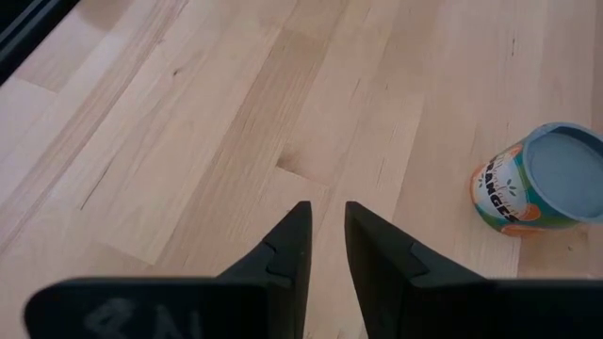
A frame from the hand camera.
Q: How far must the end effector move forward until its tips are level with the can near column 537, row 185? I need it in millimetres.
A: 74 mm
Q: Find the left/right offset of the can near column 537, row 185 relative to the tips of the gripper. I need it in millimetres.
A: right 133 mm
